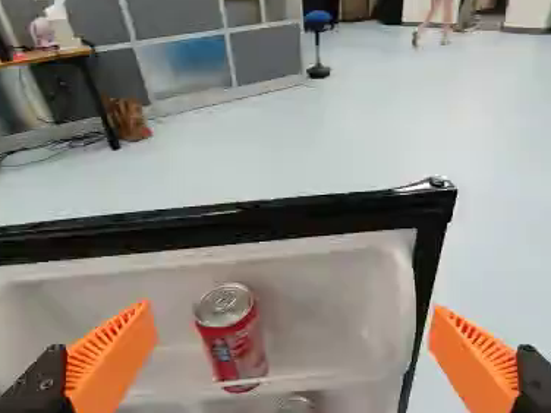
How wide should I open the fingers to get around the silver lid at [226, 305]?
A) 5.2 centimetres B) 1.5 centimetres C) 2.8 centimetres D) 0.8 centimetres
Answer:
A
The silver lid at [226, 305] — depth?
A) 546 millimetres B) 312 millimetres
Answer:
B
